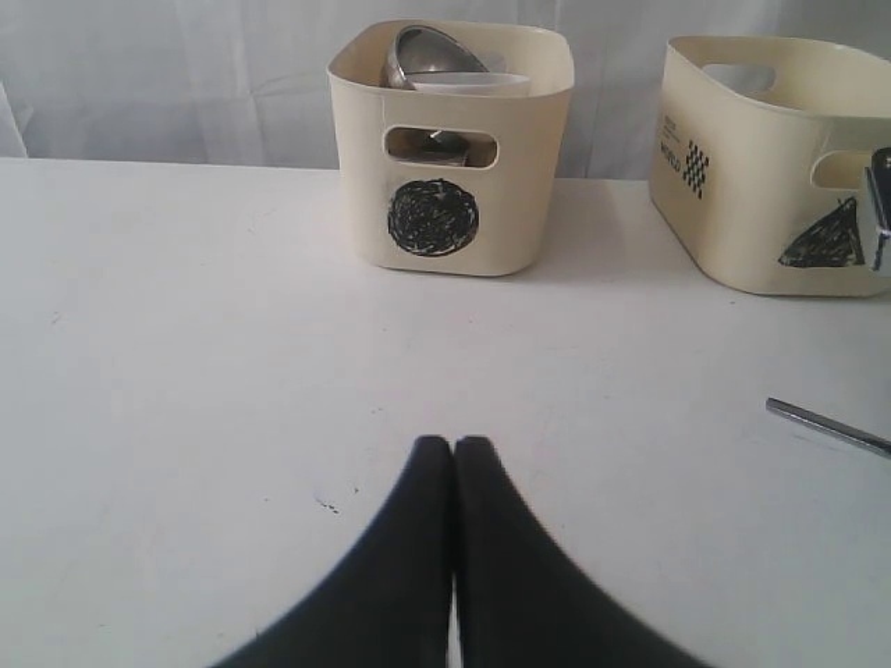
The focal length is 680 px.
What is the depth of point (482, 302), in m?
0.565
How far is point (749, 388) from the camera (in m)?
0.472
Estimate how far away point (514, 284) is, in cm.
59.2
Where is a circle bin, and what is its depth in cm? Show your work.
Position in the image: (422, 215)
Opposite edges: (337, 140), (558, 154)
Size in the image = √((558 − 337)² + (154 − 140)²) = 221 px
Real size ≈ 18.6 cm
Depth = focal length × real size ÷ size in the image = 680 × 18.6 ÷ 221 = 57.2 cm
